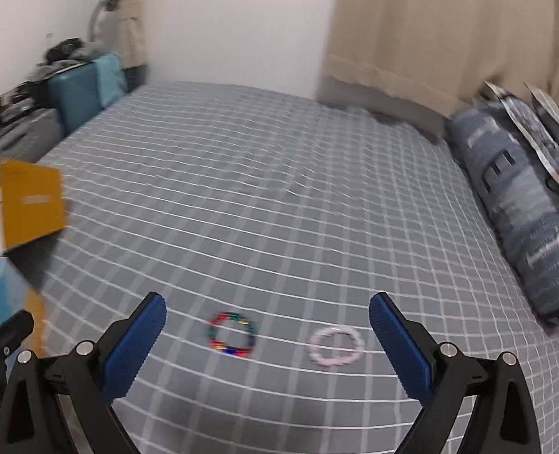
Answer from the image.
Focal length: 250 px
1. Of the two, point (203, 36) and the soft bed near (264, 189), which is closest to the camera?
soft bed near (264, 189)
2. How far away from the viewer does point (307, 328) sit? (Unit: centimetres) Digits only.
32.5
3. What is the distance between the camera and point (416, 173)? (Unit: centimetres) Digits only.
72.5
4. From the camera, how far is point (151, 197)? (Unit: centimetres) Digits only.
48.4
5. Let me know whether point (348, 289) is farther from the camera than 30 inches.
nope
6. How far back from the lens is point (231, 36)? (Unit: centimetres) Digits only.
82.0
